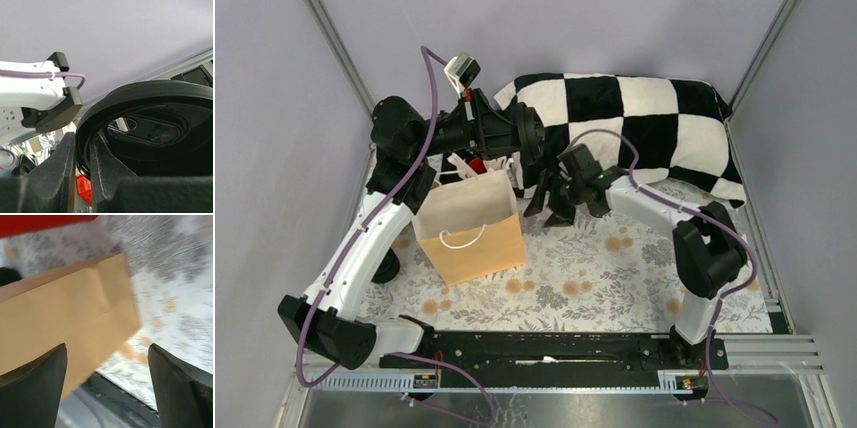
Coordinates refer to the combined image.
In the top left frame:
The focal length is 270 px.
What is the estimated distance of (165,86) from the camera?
0.116m

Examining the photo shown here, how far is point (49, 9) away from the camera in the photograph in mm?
734

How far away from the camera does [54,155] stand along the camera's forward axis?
0.344 feet

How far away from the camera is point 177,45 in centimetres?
87.7

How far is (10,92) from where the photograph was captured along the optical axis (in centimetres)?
33.5

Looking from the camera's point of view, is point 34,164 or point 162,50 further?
point 34,164

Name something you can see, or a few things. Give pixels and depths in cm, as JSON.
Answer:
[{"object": "black round plastic lid", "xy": [173, 135], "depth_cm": 14.7}]

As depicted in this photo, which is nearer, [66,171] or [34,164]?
[66,171]

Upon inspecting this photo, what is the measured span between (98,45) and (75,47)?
0.070 m

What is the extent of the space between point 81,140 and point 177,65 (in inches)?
32.83

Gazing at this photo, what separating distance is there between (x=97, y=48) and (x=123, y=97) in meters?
0.742

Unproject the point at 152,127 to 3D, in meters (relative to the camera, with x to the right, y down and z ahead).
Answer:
(0.023, 0.011, 0.143)

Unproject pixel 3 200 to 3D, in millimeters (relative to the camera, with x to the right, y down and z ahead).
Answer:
(-12, 11, 32)

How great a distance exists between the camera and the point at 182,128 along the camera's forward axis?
143 mm

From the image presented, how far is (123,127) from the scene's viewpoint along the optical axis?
5.85 inches

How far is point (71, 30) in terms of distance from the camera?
0.784 m

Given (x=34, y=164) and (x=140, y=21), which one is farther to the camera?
(x=34, y=164)
